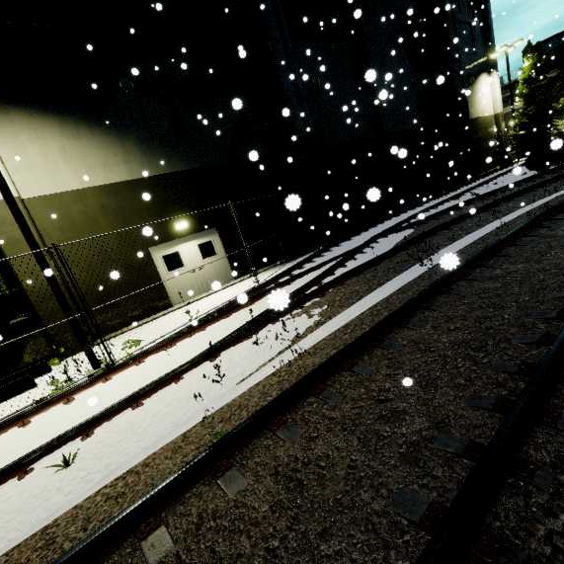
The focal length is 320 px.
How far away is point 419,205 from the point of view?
19.3 metres

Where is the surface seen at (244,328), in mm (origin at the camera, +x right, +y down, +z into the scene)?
(-778, 988, 6603)

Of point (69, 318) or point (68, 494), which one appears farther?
point (69, 318)

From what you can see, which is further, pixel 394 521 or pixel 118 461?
pixel 118 461

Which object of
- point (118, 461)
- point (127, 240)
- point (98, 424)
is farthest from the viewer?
point (127, 240)

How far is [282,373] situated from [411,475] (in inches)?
100

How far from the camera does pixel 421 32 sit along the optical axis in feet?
78.2

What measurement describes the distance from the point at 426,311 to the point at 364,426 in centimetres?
269

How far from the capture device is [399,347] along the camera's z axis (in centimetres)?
425

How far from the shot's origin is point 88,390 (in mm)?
6308

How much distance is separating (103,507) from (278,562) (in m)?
2.13

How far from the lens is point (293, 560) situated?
80.8 inches

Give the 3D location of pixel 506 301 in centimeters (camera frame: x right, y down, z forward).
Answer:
(331, 30, 456)

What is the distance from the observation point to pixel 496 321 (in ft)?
13.5

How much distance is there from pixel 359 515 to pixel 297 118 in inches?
600

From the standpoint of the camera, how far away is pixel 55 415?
5.65 m

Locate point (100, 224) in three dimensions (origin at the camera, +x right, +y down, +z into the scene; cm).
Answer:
(-640, -199, 1146)

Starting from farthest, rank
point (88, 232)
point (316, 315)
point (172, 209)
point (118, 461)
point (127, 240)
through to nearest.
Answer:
1. point (172, 209)
2. point (127, 240)
3. point (88, 232)
4. point (316, 315)
5. point (118, 461)

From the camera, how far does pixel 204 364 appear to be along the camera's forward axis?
18.5 ft

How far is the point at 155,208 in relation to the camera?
1256 cm

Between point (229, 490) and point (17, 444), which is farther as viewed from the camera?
point (17, 444)

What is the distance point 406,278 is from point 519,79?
3392 centimetres

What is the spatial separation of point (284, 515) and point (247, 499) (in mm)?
412
